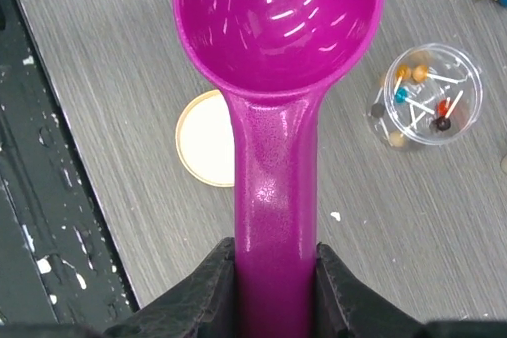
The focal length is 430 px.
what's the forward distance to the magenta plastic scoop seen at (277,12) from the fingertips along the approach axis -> 35 mm
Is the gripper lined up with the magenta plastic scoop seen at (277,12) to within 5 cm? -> no
